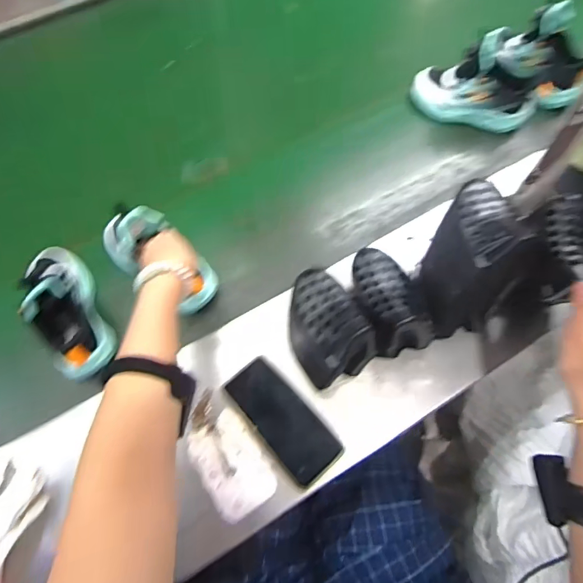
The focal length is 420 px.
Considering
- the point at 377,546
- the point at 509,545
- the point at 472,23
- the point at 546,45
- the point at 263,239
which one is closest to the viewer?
the point at 377,546

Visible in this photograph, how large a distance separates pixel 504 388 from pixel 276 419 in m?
0.480

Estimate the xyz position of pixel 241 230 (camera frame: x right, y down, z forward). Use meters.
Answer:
(-0.125, -0.152, 1.043)

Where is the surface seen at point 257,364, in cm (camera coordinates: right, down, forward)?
(-4.3, 9.2, 53.2)

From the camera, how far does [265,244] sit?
41.66 inches

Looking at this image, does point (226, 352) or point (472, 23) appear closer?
point (226, 352)

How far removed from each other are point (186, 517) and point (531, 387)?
23.90 inches

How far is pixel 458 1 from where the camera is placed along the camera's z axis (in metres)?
1.424

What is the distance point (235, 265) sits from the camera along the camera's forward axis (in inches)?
41.65

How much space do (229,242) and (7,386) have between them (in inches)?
21.70

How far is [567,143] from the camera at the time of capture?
0.421 m

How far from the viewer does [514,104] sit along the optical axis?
2.294 ft

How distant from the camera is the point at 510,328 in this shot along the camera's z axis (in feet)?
1.822

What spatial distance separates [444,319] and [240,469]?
31.1cm

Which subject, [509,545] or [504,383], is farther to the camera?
[504,383]

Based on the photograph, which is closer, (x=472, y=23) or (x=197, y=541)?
(x=197, y=541)

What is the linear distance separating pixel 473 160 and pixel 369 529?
605 mm

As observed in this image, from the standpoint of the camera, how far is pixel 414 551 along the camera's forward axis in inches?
21.45

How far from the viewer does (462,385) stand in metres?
0.547

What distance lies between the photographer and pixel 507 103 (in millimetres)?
691

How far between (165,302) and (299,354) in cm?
18.4

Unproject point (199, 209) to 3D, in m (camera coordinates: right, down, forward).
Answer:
(-0.221, -0.197, 1.010)

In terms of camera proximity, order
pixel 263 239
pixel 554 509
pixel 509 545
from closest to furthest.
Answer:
pixel 554 509 < pixel 509 545 < pixel 263 239
